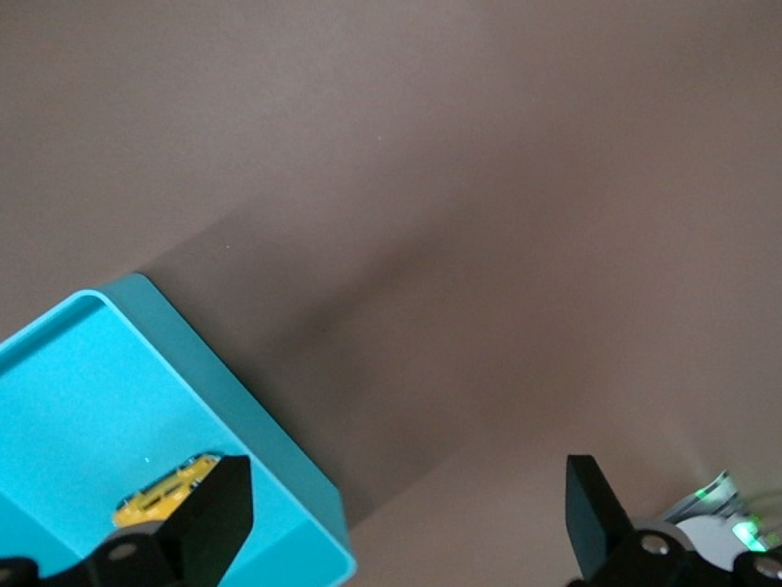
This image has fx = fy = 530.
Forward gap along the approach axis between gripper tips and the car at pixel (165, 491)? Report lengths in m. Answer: ~0.302 m
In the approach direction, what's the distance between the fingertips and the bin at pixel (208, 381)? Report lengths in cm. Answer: ~26.0 cm
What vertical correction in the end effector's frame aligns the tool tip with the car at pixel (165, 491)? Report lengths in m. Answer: 0.173 m down
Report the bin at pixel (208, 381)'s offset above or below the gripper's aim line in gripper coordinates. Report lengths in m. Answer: 0.056 m down
